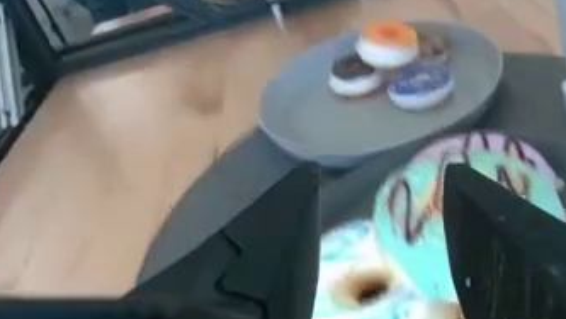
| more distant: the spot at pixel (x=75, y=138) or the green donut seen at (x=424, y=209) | the spot at pixel (x=75, y=138) |
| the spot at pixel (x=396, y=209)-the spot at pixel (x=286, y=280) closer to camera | the spot at pixel (x=286, y=280) |
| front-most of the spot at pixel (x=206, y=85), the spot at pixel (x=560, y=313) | the spot at pixel (x=560, y=313) |
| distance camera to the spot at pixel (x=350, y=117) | 43 cm |
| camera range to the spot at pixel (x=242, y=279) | 6 cm |
